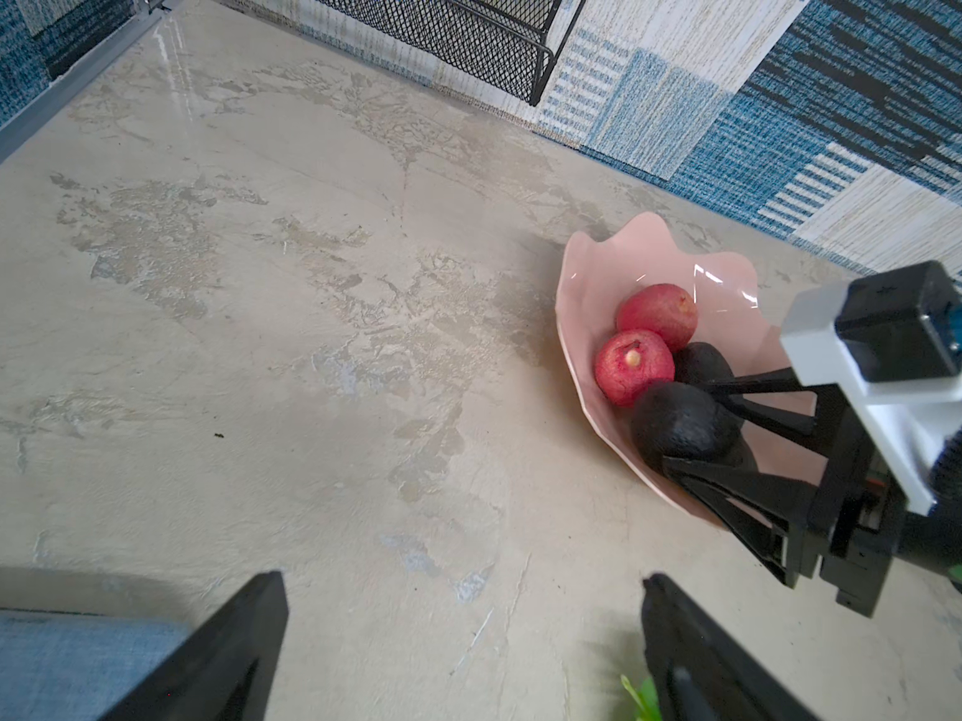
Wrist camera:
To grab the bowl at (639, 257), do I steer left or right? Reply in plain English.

Right, that's it.

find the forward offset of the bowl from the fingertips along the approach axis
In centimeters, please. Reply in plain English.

30.8 centimetres more.

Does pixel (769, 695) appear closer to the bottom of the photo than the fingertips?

Yes.

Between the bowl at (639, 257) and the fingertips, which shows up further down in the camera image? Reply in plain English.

The fingertips are further down in the camera image.

